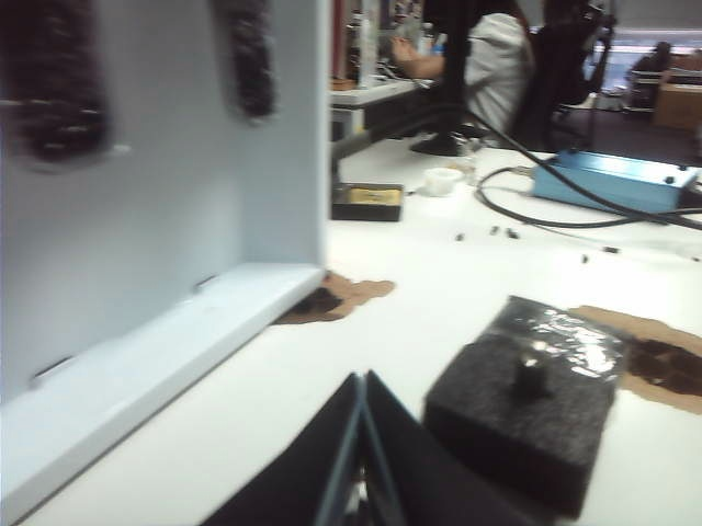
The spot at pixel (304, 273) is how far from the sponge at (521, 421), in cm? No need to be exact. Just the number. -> 19
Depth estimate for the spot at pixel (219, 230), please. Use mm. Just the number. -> 322
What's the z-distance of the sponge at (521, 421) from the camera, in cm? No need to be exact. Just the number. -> 20
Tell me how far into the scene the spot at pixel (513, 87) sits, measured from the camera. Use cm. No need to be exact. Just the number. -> 190
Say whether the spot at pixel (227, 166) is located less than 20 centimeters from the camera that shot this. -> no
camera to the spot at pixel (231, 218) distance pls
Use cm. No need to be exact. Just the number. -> 33
